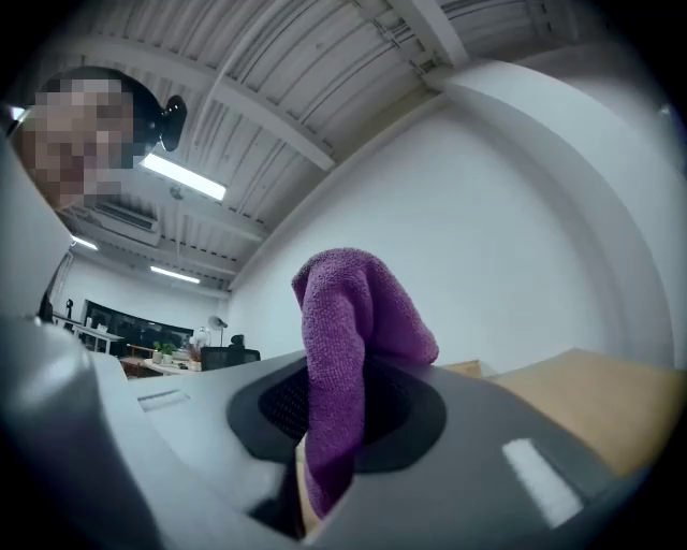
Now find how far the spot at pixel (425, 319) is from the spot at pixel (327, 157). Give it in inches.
about 61.6 in
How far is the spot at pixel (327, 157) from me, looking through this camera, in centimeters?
about 138.0 cm
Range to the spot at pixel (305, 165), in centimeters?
about 168.9 cm
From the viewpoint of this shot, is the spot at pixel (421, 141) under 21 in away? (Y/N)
N
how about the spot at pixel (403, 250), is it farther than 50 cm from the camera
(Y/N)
Y
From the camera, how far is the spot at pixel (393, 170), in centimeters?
about 107.0 cm
